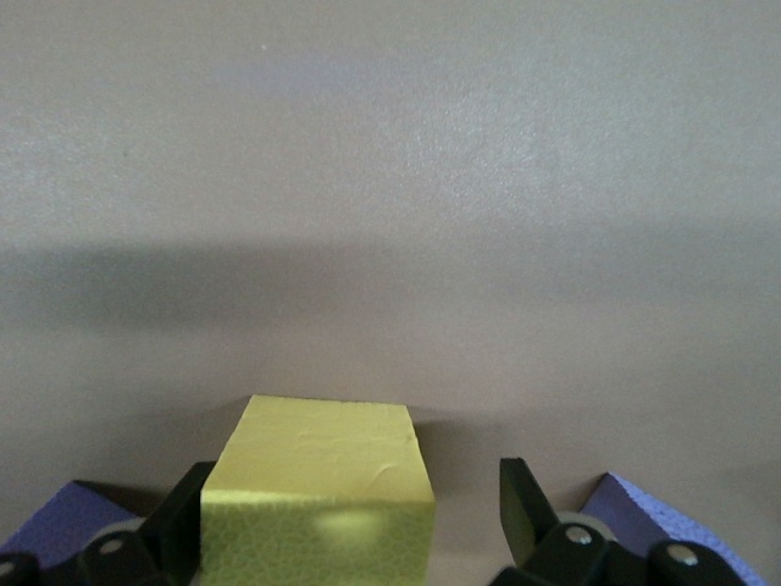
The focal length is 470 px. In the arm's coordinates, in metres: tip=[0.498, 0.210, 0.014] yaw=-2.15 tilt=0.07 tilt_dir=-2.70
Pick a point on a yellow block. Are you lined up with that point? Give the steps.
Yellow block: pixel (321, 484)
Going straight down, the gripper lands at: (362, 467)
Error right in the picture ≈ -0.010 m
Error up in the picture ≈ 0.016 m, after correcting for the viewing angle (in raw pixels, the point is below the landing spot)
Picture right, in the arm's axes = (cos(yaw), sin(yaw)) = (cos(-2.15), sin(-2.15)) = (-0.547, -0.837)
Picture up, in the arm's axes = (-sin(yaw), cos(yaw)) = (0.837, -0.547)
Move = error right × picture right + error up × picture up = -0.010 × (-0.547, -0.837) + 0.016 × (0.837, -0.547) = (0.019, 0.000) m
New position = tip + move = (0.498, 0.210) + (0.019, 0.000) = (0.517, 0.210) m
Length of the move = √(0.019² + 0.000²) = 0.019 m
Lined up (within 0.02 m)? 0.019 < 0.02, so yes
